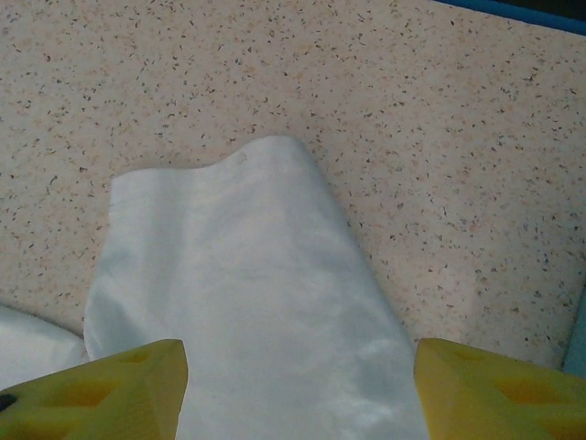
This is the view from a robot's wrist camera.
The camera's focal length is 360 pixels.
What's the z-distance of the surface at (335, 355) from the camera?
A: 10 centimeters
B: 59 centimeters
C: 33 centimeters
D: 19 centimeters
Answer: D
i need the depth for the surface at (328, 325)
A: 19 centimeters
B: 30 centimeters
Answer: A
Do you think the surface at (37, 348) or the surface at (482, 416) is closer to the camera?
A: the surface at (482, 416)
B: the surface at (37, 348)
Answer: A
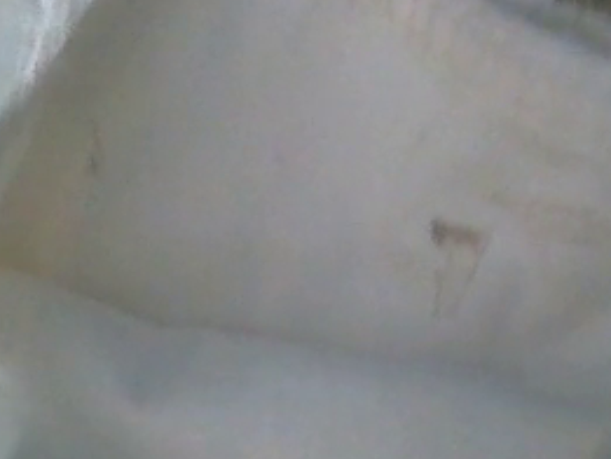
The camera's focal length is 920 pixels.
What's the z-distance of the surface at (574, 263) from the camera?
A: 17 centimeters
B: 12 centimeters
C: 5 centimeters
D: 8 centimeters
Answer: A
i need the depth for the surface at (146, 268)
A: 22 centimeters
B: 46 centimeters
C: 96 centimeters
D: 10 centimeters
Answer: A
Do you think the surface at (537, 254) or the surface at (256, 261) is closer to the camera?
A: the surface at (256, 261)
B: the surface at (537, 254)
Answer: B
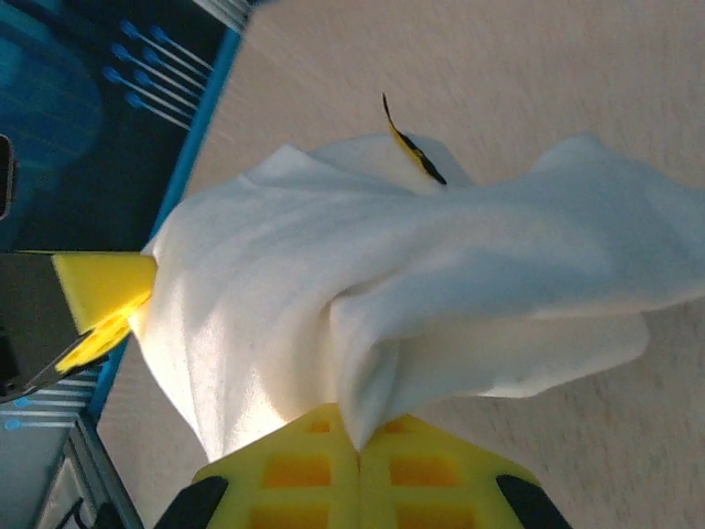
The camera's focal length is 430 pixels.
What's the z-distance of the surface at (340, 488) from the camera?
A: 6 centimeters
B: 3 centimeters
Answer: A
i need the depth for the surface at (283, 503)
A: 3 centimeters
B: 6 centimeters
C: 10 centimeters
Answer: B
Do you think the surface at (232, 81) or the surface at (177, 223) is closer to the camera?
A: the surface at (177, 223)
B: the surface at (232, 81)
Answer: A
